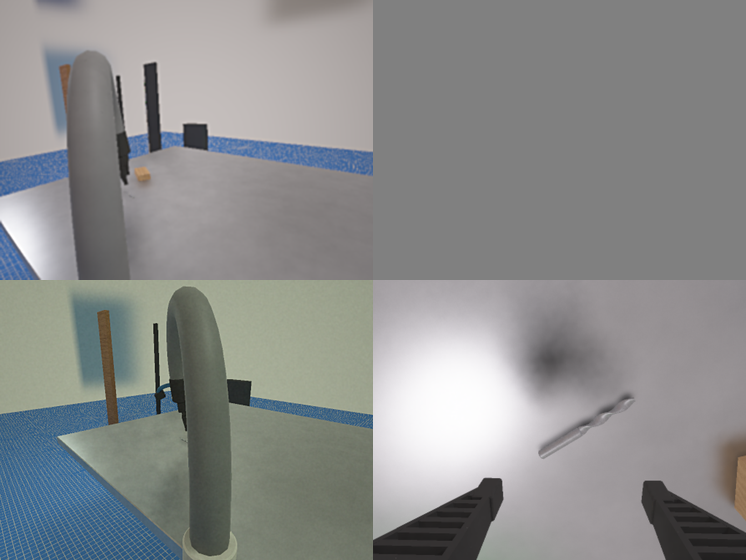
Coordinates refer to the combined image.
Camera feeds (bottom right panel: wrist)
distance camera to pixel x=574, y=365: 17.0 centimeters
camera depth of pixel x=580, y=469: 20.3 centimeters
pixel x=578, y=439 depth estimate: 19.3 centimeters
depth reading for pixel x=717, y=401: 18.4 centimeters
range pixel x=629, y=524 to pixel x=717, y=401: 12.4 centimeters
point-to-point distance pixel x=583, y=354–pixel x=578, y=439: 6.1 centimeters
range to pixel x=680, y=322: 16.1 centimeters
